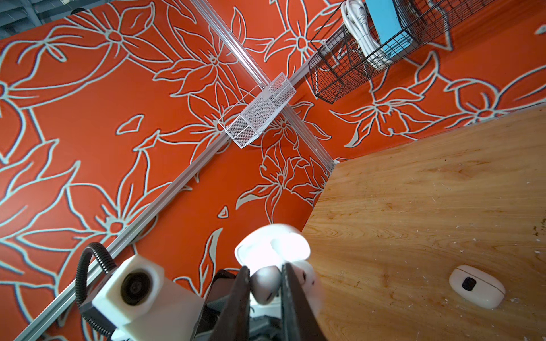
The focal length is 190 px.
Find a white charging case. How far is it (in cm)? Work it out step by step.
Location: (475, 284)
Edges: (469, 300), (484, 272)
Size in the image = sqrt((484 - 469)^2 + (300 - 272)^2) = 32 px
Actual size ≈ 4.4 cm
Depth = focal length * actual size / size in the image = 190 * 4.4 / 32 = 26.1 cm
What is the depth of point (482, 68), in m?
0.45
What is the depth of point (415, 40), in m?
0.36
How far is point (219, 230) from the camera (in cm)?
62.3
